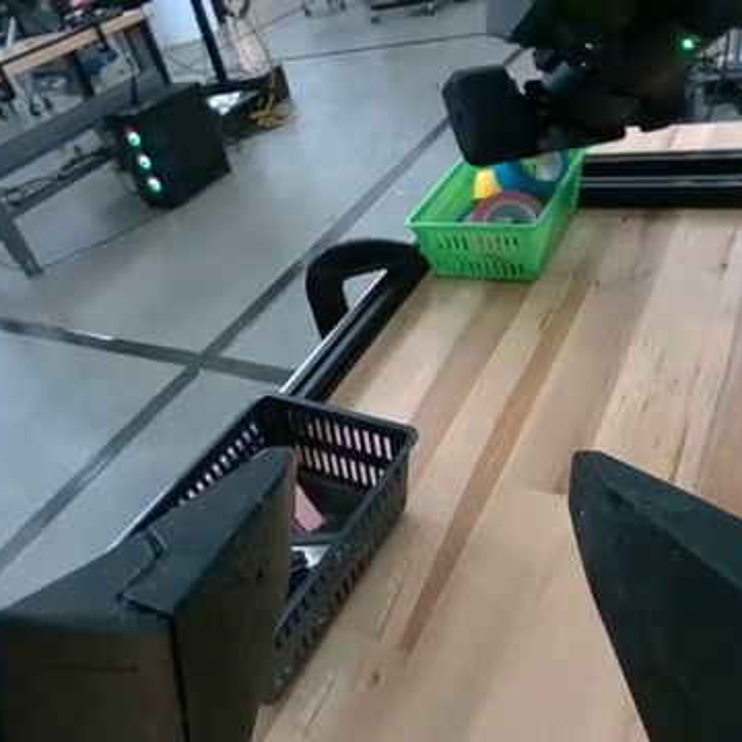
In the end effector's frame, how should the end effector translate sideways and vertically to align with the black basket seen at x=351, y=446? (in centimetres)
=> You'd move 2.5cm left and 11.0cm down.
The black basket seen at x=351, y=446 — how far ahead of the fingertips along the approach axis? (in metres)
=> 0.245m more.
